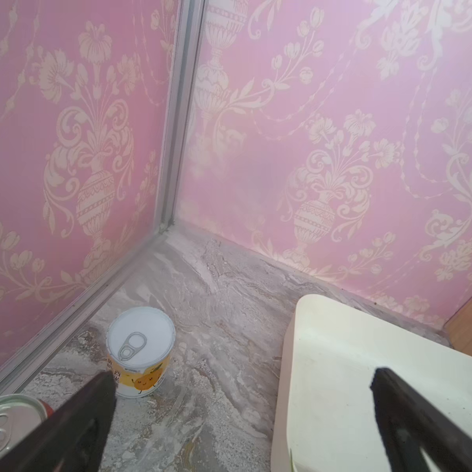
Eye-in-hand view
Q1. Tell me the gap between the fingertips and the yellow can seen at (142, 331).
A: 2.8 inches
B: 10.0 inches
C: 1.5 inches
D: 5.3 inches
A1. B: 10.0 inches

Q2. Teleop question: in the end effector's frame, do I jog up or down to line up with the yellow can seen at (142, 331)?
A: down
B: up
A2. A: down

